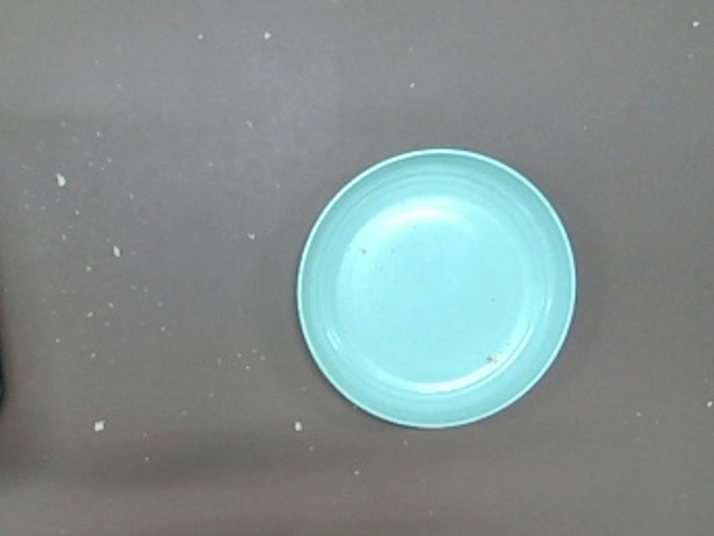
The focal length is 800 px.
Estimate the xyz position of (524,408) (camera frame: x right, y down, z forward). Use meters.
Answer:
(0.126, 0.108, 0.618)

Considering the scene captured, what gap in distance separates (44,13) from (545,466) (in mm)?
498

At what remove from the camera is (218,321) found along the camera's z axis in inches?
23.29

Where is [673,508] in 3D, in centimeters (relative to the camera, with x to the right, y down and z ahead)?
(24.4, 18.7, 63.3)

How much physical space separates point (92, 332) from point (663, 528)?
465mm

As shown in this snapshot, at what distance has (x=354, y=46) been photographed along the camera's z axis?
0.597 metres

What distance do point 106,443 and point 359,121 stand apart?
0.305 meters

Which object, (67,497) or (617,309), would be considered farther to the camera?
(617,309)

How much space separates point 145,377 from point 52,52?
244 mm

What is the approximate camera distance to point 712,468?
635 millimetres

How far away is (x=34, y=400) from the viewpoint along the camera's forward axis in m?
0.578

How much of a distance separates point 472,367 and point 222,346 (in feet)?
0.614

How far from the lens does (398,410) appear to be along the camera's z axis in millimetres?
593

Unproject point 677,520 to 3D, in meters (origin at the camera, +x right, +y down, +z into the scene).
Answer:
(0.248, 0.197, 0.633)

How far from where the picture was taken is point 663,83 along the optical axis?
2.039ft

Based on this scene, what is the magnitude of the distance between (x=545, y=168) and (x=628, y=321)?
0.130 metres

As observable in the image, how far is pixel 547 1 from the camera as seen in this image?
611 millimetres

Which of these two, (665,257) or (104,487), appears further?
(665,257)

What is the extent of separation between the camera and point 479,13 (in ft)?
1.987

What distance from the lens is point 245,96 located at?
1.934 ft
